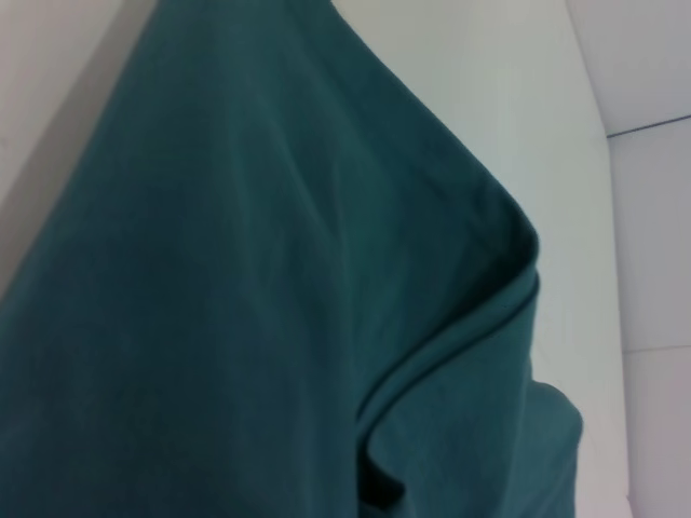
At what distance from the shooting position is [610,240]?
0.921 m

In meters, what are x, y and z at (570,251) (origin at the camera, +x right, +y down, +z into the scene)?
(0.238, -0.012, 0.679)

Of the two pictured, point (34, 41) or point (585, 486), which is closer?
point (34, 41)

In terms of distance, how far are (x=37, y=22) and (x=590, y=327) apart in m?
0.652

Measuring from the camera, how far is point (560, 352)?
0.572 meters

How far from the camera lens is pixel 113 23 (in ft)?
0.587

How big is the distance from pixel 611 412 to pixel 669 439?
117mm

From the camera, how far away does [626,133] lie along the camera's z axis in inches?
41.89

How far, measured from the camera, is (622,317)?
35.74 inches

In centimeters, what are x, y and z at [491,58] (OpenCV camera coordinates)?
(12.2, -16.4, 52.9)

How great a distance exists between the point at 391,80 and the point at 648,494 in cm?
65.4

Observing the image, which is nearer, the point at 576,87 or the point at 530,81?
the point at 530,81

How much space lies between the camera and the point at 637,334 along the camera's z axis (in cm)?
88.8

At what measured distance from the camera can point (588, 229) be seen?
2.587 ft

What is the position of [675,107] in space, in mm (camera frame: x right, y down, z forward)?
(514, -240, 1014)

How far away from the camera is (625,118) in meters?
1.042

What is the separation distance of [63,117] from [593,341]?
65.6cm

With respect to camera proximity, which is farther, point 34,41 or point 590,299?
point 590,299

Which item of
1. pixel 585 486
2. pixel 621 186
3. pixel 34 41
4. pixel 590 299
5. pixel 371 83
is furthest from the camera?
pixel 621 186

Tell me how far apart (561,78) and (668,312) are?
349 millimetres

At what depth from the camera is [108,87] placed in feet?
0.571

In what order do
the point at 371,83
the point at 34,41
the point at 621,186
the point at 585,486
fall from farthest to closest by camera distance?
the point at 621,186
the point at 585,486
the point at 371,83
the point at 34,41

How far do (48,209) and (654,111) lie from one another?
3.466ft
